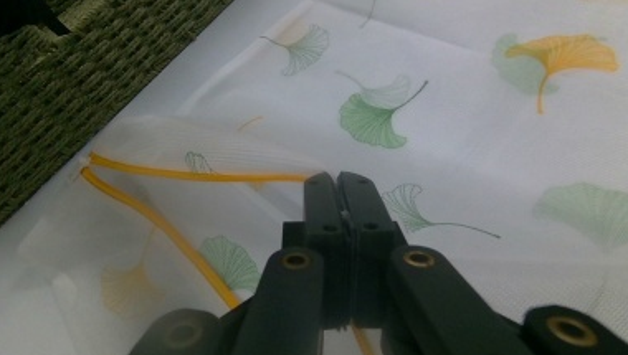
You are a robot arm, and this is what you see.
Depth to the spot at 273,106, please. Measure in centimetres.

About 27 cm.

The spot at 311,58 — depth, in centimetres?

About 28 cm.

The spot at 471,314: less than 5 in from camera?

Yes.

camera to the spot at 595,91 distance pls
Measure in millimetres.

About 199 mm.

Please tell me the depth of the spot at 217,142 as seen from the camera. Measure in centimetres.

About 26 cm.

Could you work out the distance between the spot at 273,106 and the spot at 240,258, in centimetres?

About 12 cm.

